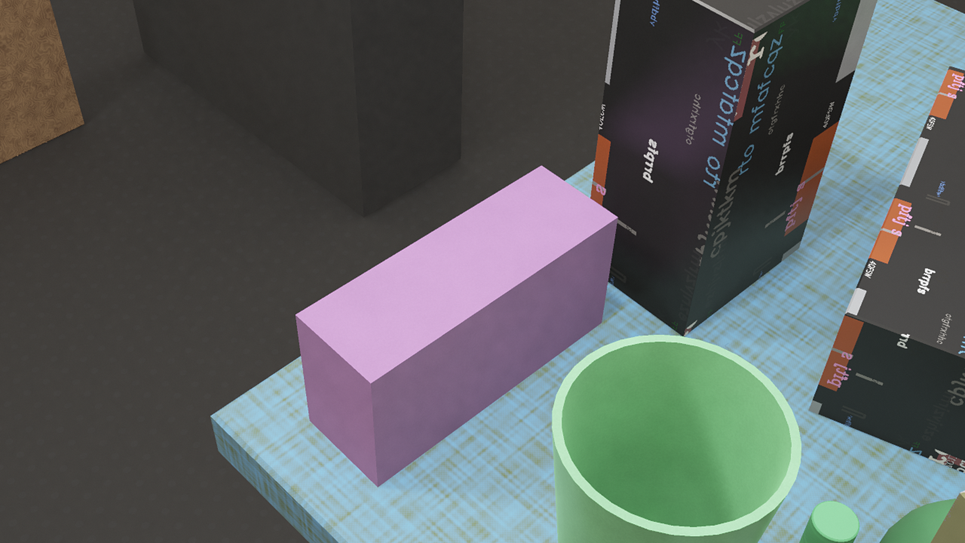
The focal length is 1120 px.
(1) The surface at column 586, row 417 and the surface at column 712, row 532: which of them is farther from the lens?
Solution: The surface at column 586, row 417
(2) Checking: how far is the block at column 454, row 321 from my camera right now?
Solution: 0.438 m
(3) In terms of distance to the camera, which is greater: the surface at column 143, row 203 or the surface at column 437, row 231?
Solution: The surface at column 143, row 203
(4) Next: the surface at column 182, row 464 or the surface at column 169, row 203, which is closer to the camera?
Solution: The surface at column 182, row 464
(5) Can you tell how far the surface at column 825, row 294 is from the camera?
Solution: 0.549 m
